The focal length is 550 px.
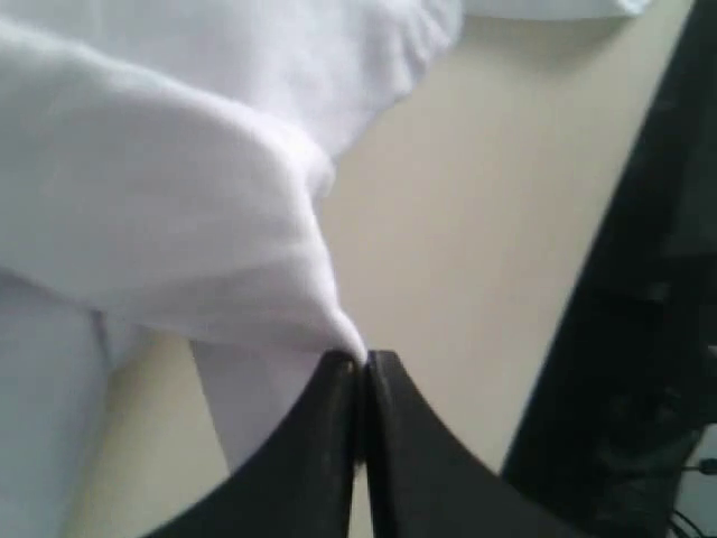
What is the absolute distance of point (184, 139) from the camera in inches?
6.60

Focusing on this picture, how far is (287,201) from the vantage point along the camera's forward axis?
172mm

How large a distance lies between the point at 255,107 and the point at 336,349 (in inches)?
4.21

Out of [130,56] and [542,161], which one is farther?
[542,161]

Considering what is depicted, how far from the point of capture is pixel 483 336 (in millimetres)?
260

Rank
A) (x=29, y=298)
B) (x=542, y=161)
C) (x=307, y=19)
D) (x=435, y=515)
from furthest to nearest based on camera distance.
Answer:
(x=542, y=161) → (x=307, y=19) → (x=29, y=298) → (x=435, y=515)

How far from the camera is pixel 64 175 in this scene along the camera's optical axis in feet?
0.524

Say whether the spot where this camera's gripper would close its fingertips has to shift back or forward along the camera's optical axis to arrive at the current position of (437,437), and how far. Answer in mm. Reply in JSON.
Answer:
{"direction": "back", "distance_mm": 38}

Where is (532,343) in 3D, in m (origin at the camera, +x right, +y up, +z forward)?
(0.088, -0.050, 0.276)

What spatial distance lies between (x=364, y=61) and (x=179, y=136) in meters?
0.095

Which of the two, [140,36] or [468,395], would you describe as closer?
[140,36]

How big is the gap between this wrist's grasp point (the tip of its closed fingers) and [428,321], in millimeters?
128

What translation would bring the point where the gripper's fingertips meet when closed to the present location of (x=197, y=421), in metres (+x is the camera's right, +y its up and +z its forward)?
(-0.055, -0.028, 0.067)

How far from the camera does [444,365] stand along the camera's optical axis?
0.246m

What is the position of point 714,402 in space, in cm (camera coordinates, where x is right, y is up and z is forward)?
(20.8, -9.2, 32.4)

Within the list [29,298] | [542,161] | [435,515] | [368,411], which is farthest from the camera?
[542,161]

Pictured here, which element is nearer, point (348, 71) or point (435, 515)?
point (435, 515)

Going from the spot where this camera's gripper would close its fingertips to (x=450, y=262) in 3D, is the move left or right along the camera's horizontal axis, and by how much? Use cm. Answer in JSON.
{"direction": "right", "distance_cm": 4.2}

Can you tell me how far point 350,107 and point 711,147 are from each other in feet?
1.150

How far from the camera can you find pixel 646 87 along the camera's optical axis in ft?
1.150

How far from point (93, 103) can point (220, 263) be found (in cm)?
5.9

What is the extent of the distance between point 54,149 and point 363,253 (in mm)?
118

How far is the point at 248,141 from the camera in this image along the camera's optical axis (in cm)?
17.2

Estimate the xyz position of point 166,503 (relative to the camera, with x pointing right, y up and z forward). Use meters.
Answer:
(-0.061, -0.083, 0.179)

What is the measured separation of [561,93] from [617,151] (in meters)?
0.054

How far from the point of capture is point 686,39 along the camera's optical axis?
39.5 centimetres

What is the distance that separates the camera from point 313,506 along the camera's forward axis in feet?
0.210
